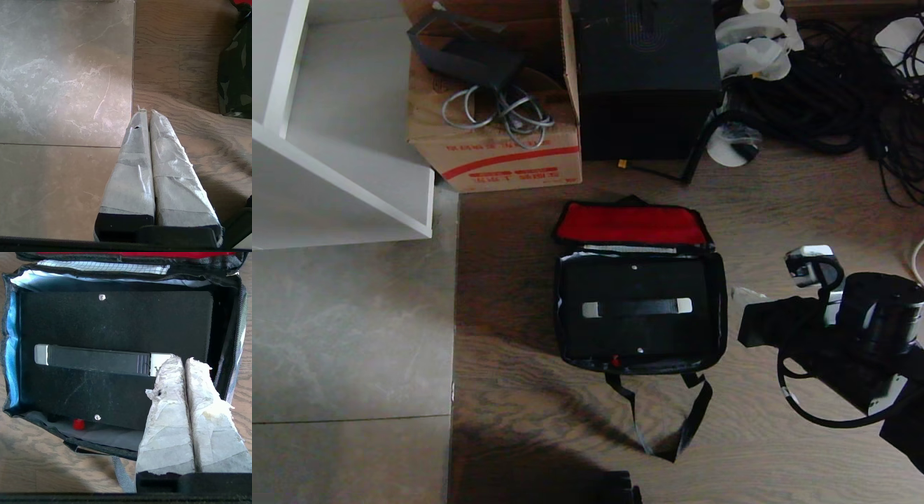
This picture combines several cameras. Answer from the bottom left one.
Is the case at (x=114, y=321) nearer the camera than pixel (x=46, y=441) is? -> yes
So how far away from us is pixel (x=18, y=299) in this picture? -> 335 mm
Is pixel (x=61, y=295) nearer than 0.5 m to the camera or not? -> yes
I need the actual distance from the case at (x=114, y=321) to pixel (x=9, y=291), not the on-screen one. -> 156 mm
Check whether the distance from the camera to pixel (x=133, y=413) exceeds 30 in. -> no
